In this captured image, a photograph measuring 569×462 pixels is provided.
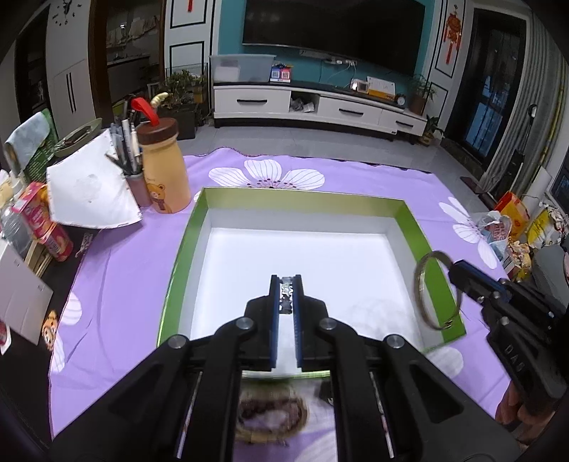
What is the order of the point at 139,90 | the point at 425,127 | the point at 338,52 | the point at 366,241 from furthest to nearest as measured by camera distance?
1. the point at 139,90
2. the point at 425,127
3. the point at 338,52
4. the point at 366,241

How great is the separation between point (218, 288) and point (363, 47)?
2182mm

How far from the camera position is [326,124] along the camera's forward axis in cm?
175.6

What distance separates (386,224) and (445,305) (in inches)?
6.29

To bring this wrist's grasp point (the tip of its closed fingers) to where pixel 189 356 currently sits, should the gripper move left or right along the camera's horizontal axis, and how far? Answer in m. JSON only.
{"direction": "left", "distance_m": 0.032}

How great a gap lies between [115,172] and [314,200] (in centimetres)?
31.7

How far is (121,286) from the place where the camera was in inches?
8.48

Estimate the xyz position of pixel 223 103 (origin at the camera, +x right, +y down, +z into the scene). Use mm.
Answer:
(-472, -951, 1468)

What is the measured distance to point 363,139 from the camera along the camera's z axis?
5.882 feet

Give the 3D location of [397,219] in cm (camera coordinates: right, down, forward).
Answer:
(16.7, -0.9, 29.5)

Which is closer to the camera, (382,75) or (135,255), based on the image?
(135,255)

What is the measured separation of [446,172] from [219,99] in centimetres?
213.7

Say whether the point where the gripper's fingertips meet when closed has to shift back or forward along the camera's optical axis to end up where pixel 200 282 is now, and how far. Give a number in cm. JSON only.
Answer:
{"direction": "forward", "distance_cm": 11.0}

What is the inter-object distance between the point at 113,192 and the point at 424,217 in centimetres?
56.6

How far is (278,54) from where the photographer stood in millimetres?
1475

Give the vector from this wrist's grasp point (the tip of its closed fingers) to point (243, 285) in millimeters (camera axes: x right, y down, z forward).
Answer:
(-48, 36, 117)

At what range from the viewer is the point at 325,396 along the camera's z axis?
16.5 centimetres

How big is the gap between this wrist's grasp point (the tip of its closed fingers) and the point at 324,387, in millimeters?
141

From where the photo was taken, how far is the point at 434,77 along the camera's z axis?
1568mm

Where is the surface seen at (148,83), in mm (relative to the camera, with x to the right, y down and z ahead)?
(-2205, -2302, 2465)

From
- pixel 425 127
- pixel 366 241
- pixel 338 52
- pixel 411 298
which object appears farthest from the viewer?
pixel 425 127

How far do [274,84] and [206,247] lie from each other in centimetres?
161.3

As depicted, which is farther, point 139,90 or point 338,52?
point 139,90

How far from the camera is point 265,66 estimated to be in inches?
52.48

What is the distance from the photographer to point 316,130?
1769 mm

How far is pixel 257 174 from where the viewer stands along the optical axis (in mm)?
413
